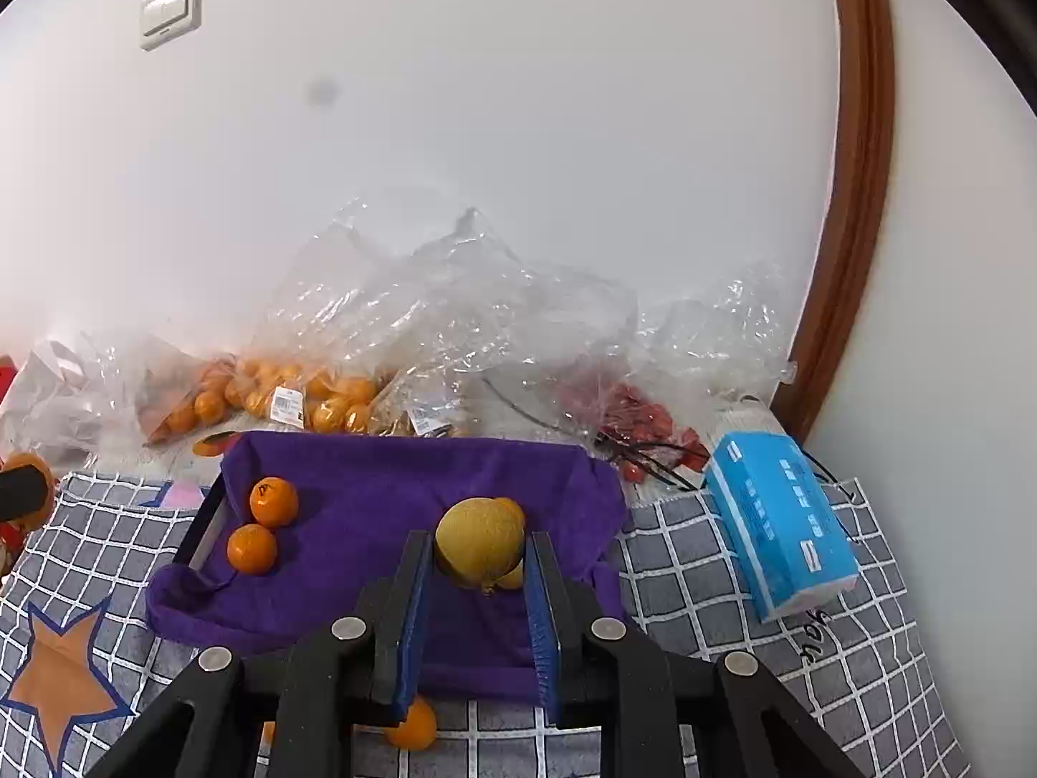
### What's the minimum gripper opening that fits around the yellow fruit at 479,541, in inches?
Around 0.9 inches, I'd say.

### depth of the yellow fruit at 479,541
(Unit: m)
Roughly 0.112 meters from the viewpoint.

